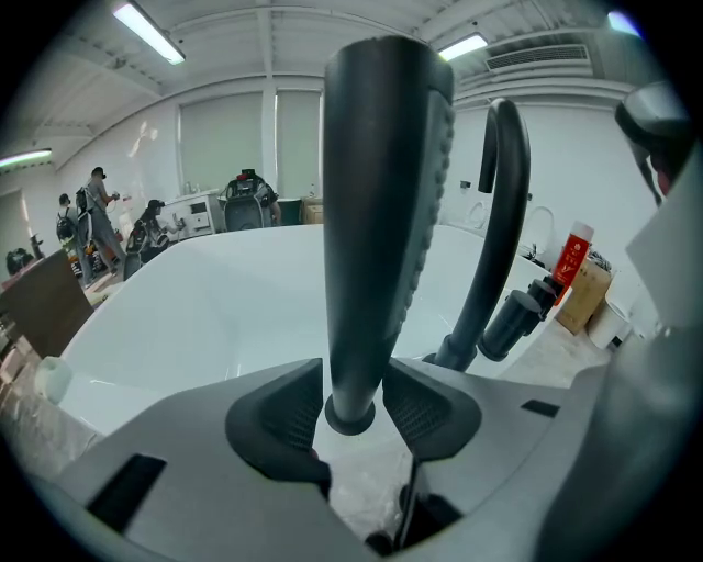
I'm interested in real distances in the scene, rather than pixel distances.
distance the point at 481,232 and the point at 291,168
Tell me briefly.
They're about 414 cm apart.

Depth reading at the point at 291,168? Tell me briefly.
It's about 316 cm away.

What distance separates the point at 230,165 from the point at 278,325? Tell me briefly.
It's about 384 cm.

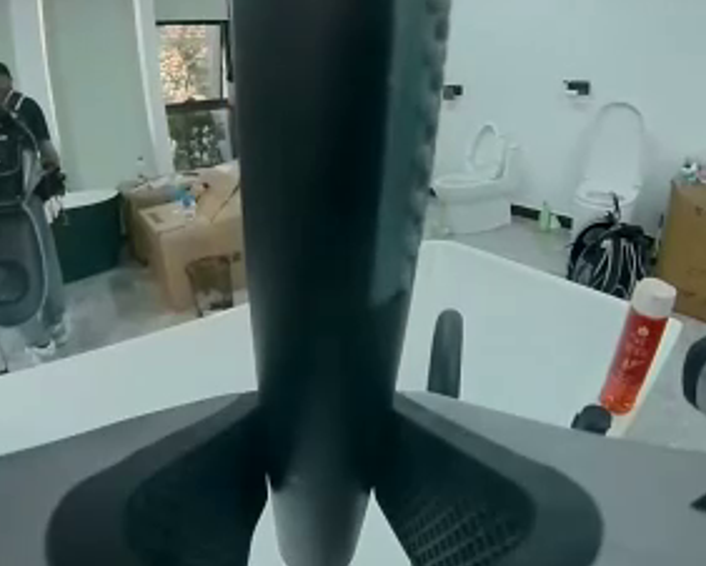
distance the point at 111,336 and the point at 118,194
Tell me briefly.
They're about 132 cm apart.

Depth reading at the point at 609,276? Tell me briefly.
It's about 206 cm away.

What distance separates the point at 509,241 from the point at 609,276? Tell me briefly.
It's about 127 cm.

